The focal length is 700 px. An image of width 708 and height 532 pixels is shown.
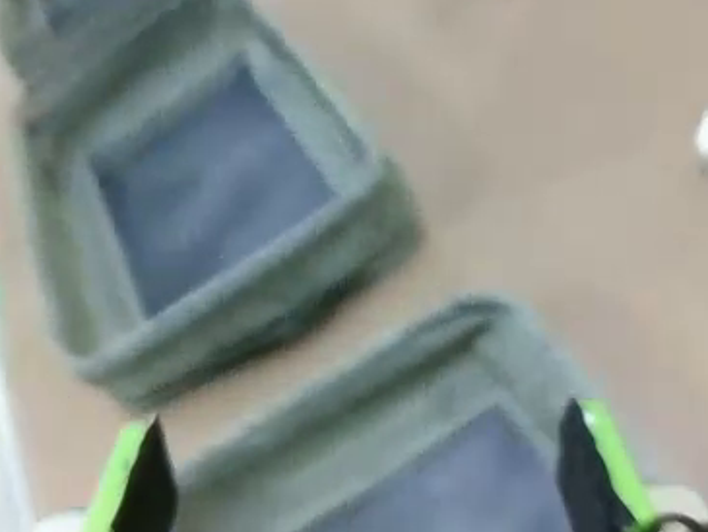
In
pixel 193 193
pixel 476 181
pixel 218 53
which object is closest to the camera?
pixel 476 181

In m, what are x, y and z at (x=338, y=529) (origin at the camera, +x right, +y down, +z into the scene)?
(-0.008, 0.139, 0.359)

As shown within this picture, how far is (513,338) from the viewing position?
333 mm

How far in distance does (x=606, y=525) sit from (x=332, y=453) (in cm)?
28.1

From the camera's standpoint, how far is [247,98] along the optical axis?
0.55 metres

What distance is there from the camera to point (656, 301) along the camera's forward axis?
0.37 metres

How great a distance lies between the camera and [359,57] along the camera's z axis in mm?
543

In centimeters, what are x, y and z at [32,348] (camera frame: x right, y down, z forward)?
(-24.6, 6.4, 50.4)

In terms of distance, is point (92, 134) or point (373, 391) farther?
point (92, 134)

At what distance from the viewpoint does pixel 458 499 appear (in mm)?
348

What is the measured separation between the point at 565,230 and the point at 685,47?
0.17 m

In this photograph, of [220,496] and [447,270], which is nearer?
[220,496]

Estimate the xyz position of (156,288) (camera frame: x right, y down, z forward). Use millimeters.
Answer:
(-139, 16, 487)

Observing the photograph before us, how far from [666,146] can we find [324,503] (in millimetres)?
297

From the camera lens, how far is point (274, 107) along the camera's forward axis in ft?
1.75

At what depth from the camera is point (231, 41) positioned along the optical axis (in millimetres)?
566

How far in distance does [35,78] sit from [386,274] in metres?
0.39

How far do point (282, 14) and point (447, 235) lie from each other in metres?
0.29

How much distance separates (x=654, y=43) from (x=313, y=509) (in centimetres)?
38.1

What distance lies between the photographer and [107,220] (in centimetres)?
53.9

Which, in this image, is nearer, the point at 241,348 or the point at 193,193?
the point at 241,348

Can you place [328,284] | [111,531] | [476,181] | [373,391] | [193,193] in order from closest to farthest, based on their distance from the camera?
1. [111,531]
2. [373,391]
3. [328,284]
4. [476,181]
5. [193,193]

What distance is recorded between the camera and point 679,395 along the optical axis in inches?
13.47
